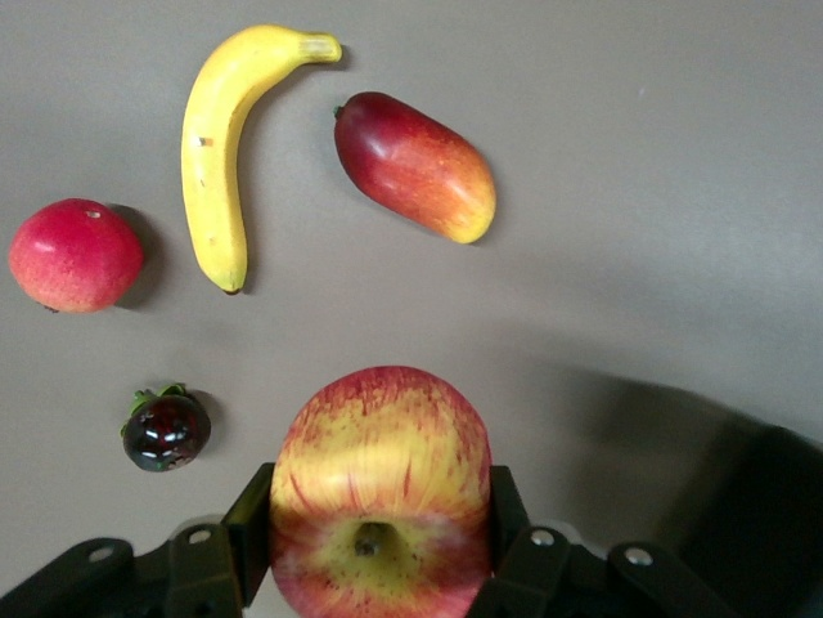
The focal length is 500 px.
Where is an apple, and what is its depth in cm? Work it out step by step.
Pixel: (378, 502)
Opposite edges: (271, 491), (489, 491)
Size in the image = 489 - 271 = 218 px
Physical size ~ 5.8 cm
Distance from the camera = focal length * physical size / size in the image = 500 * 5.8 / 218 = 13.3 cm
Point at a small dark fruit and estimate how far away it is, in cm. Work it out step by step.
Pixel: (167, 430)
Opposite edges: (158, 393), (174, 469)
Size in the image = sqrt((174 - 158)**2 + (469 - 393)**2) = 78 px
Physical size ~ 6.0 cm
Distance from the camera = focal length * physical size / size in the image = 500 * 6.0 / 78 = 38.5 cm
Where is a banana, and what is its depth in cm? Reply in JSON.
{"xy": [261, 54], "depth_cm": 32.2}
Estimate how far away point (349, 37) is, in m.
0.342
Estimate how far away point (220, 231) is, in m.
0.347
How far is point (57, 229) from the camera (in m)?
0.323
